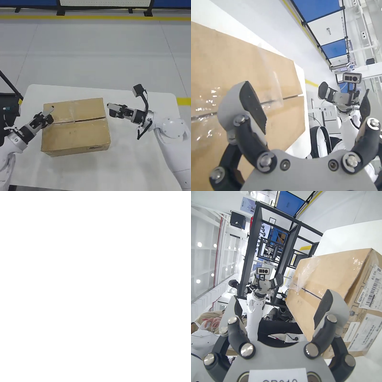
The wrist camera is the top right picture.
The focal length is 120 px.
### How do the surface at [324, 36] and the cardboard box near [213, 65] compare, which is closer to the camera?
The cardboard box near [213, 65].

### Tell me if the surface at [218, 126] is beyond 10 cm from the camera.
Yes.

